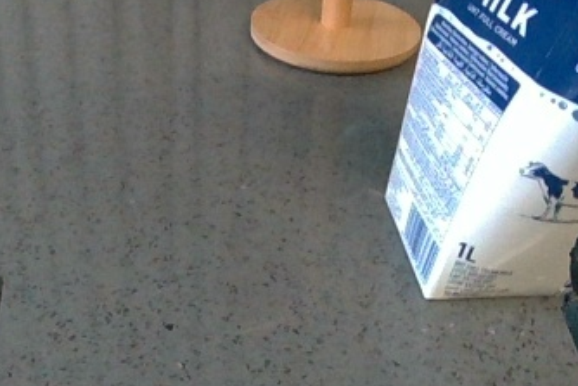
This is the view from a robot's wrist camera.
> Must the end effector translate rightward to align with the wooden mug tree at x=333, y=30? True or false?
true
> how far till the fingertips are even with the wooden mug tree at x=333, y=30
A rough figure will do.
roughly 40 cm
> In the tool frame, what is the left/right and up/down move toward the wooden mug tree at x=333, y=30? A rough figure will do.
9 cm right, then 15 cm down
